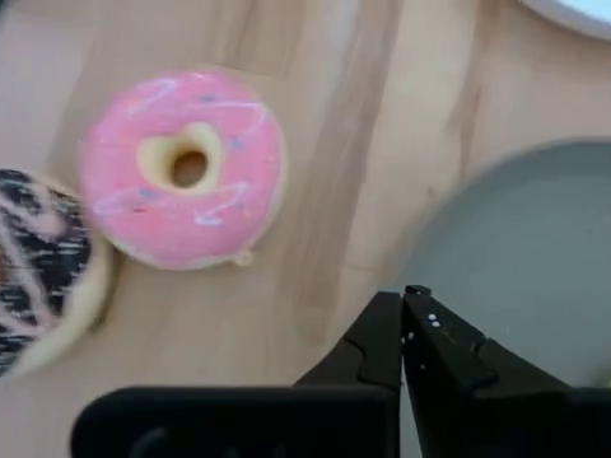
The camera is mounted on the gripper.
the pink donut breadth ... 0.08 metres.
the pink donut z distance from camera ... 0.16 metres.
